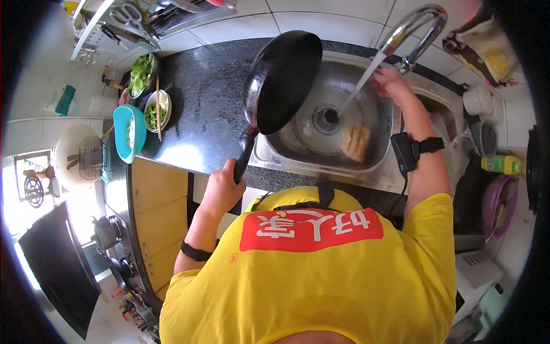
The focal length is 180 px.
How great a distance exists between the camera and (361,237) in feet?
0.635

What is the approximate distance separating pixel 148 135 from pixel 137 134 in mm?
102

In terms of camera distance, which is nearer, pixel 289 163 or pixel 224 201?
pixel 224 201

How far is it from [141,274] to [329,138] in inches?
60.01

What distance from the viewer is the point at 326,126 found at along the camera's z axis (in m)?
0.577

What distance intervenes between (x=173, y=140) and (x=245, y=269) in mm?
625

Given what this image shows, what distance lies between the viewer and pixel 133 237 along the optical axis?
32.70 inches

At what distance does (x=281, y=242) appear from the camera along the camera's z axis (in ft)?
0.682

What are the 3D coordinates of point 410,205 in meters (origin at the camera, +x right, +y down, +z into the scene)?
(0.254, 0.064, 0.248)

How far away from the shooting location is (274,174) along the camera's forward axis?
0.523 m

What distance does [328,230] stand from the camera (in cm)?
22.6

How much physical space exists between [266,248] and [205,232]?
151 millimetres

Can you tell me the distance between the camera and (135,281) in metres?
0.933

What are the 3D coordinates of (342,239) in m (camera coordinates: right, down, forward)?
(0.089, 0.087, 0.199)

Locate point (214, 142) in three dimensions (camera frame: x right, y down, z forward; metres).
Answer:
(-0.194, -0.095, 0.569)

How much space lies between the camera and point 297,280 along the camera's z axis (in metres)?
0.158

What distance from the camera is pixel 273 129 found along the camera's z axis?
17.75 inches

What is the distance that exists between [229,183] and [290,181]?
23.0 centimetres

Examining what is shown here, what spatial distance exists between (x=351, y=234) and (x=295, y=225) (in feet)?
0.257
